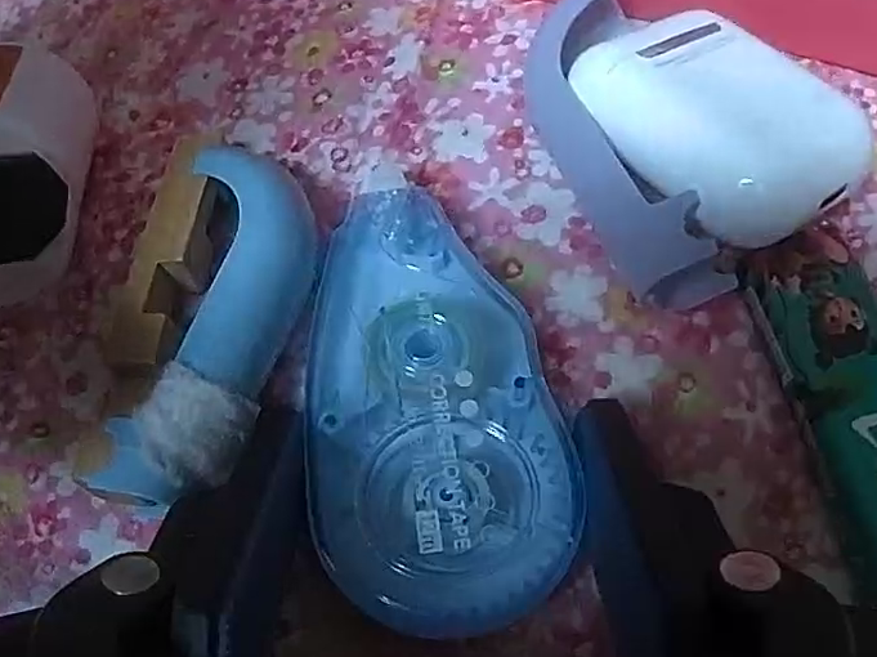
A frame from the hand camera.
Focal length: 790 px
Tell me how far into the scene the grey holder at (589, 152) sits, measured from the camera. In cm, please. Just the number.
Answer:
14.0
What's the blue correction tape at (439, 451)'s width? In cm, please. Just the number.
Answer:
3.8
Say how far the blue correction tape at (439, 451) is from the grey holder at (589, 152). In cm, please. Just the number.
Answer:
6.0
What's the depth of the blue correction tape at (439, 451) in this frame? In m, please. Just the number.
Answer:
0.112
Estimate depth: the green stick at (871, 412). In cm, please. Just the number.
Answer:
11.0
